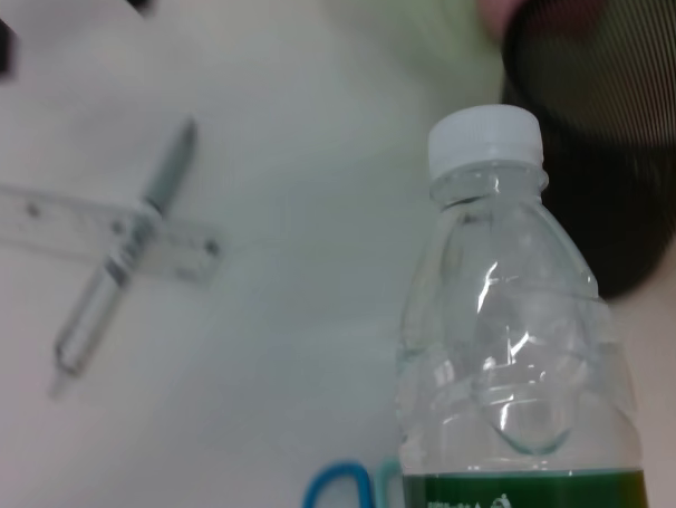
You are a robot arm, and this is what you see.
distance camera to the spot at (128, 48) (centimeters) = 39.3
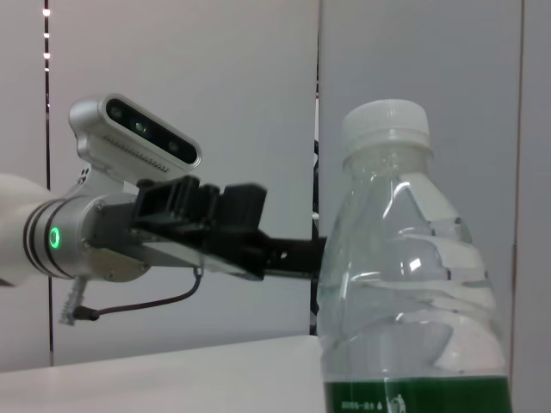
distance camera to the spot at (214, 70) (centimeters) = 78.9
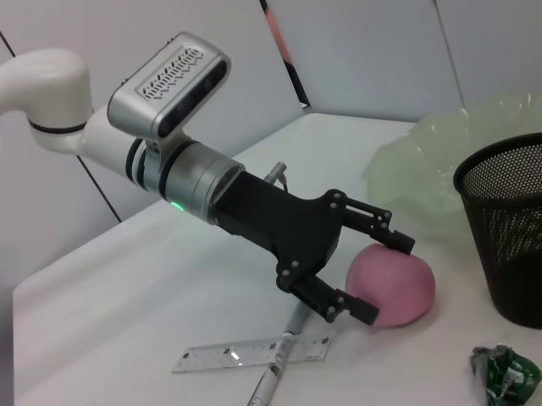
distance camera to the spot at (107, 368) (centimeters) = 50.4
